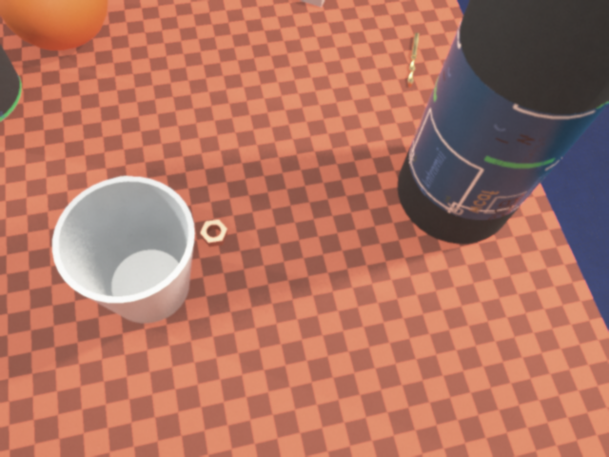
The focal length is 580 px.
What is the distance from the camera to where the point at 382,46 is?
1.638 feet

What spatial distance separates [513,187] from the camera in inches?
13.63

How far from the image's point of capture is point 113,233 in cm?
37.0

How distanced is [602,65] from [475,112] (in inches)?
2.66

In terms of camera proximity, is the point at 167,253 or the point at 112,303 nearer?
the point at 112,303

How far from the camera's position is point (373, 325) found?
0.391 meters

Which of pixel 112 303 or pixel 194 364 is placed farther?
pixel 194 364

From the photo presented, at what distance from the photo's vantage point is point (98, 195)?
339 millimetres

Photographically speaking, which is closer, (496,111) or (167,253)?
(496,111)

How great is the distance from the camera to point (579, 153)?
64.02 inches

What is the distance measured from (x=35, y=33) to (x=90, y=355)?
242 millimetres

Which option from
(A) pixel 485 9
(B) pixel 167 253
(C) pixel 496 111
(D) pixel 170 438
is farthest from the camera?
(B) pixel 167 253

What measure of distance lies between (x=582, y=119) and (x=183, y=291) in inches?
9.71

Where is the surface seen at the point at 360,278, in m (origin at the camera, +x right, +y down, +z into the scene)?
(0.039, 0.035, 0.405)

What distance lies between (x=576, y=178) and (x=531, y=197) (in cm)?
128.6

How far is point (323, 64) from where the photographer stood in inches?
19.14

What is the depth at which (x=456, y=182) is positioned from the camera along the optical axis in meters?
0.357

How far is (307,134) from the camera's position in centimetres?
45.4

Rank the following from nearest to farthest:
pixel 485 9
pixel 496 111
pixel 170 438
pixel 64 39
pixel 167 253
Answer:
pixel 485 9
pixel 496 111
pixel 170 438
pixel 167 253
pixel 64 39

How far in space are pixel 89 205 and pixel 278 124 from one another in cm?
17.2

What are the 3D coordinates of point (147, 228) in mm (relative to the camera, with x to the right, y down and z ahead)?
(-102, 0, 378)

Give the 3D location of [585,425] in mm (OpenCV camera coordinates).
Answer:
(180, 126, 371)

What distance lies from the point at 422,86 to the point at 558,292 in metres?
0.197
